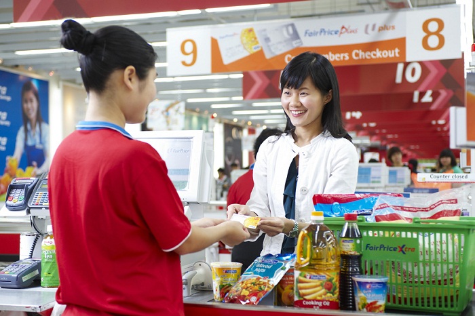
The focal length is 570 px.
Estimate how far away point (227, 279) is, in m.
1.94
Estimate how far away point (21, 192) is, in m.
2.75
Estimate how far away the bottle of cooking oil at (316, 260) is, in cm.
172.9
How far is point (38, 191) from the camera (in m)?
2.66
